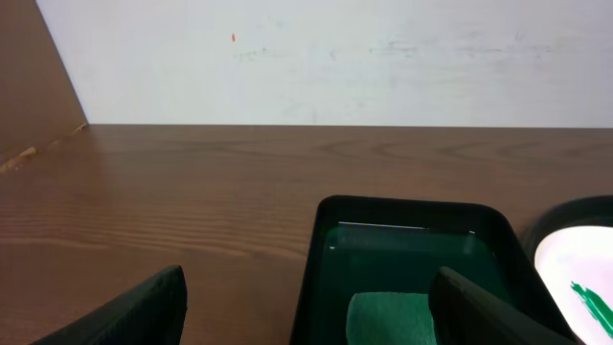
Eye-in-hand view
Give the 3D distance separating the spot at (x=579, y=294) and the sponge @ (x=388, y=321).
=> ~17.4 cm
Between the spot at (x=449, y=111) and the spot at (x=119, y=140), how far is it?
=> ~62.6 cm
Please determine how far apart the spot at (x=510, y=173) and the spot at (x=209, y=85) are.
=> ~53.2 cm
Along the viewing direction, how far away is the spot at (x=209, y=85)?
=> ~59.9 cm
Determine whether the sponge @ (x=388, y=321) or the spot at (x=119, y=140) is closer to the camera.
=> The sponge @ (x=388, y=321)
